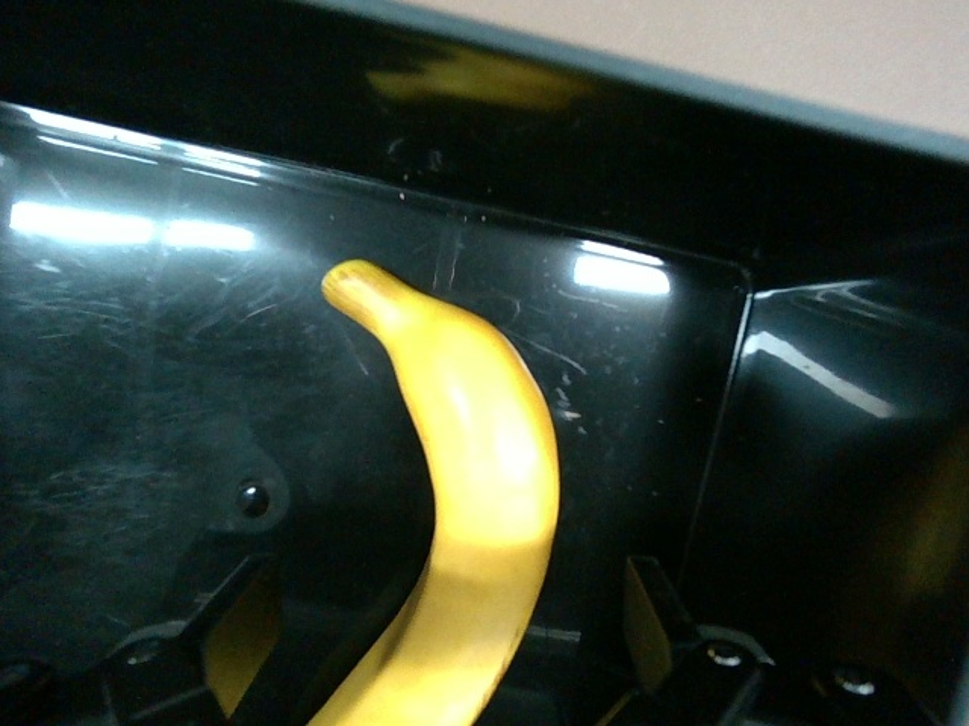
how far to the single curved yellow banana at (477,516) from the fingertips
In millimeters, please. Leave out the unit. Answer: 25
